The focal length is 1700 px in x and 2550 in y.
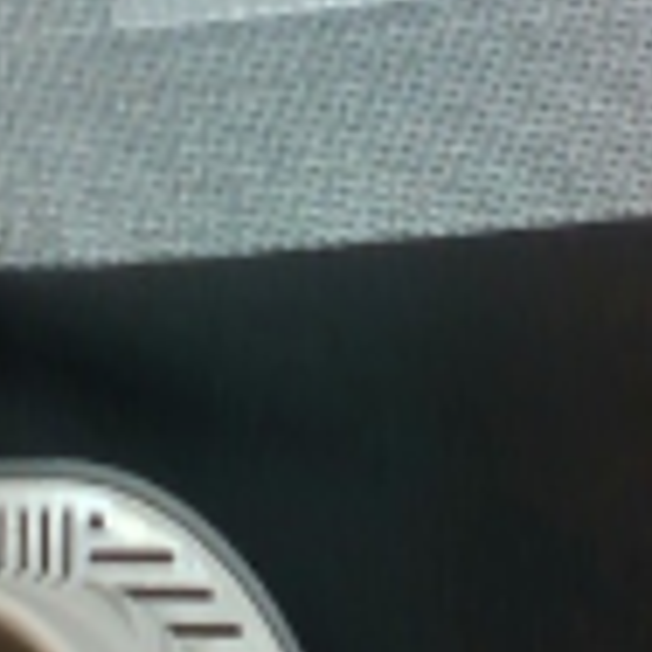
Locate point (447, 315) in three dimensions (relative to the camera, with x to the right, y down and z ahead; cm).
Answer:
(3.0, -0.2, 42.2)

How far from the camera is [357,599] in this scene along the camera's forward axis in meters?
0.417

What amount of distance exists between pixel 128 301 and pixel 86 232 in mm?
17

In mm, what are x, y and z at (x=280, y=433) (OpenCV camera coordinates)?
(-11, 18, 424)

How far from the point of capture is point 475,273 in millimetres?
422

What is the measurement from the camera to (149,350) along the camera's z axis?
0.431 m

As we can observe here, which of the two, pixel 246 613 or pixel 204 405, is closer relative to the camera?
pixel 246 613

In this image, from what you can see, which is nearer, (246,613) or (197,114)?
(246,613)

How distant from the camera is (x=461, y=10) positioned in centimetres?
43.0

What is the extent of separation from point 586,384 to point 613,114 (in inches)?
1.80

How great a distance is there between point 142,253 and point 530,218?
99mm

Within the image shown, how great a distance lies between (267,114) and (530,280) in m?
0.073

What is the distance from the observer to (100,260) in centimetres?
43.5

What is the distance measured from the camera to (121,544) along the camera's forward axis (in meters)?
0.403

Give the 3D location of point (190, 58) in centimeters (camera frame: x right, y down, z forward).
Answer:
(-3.5, -4.6, 43.8)

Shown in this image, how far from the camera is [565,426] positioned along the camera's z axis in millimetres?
415

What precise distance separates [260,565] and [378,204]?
67 millimetres

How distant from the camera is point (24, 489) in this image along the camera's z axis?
1.340ft

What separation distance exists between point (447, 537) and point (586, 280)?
54 mm

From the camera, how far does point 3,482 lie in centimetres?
41.1
